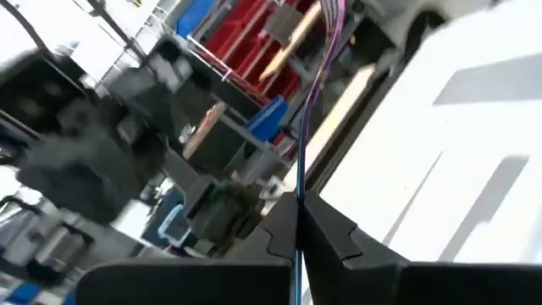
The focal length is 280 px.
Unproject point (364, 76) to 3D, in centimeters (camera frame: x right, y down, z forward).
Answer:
(18.6, -15.4, 54.7)

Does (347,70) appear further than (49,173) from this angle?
Yes

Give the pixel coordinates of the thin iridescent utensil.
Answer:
(301,144)

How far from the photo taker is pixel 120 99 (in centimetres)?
19.4

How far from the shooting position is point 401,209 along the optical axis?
10.27 inches

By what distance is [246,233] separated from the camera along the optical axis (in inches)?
15.45

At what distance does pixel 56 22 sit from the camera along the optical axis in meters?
2.86

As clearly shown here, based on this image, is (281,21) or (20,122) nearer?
(20,122)

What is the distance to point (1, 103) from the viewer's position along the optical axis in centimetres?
18.1

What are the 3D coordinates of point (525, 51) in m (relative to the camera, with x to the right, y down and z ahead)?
(0.249, -0.101, 0.267)

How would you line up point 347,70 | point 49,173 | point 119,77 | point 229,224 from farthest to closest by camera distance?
point 347,70
point 229,224
point 119,77
point 49,173

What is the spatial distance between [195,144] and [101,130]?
7.461ft

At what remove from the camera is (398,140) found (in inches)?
12.38

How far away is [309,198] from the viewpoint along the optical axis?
9.7cm

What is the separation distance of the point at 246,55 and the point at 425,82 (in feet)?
10.99

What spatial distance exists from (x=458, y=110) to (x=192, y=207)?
33.7 cm

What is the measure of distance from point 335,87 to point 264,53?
1.47m

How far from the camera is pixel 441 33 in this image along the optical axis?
13.12 inches
